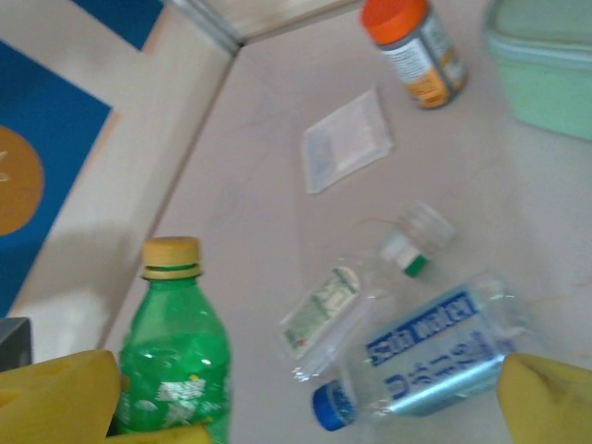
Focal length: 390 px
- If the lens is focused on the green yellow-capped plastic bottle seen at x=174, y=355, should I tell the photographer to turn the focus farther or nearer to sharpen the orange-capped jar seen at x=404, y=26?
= farther
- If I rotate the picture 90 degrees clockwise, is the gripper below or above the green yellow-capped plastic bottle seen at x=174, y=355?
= below
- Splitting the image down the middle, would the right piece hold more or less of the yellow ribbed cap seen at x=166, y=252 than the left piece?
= less
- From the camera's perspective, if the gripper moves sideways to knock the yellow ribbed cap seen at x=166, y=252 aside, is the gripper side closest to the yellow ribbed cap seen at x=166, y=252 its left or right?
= left
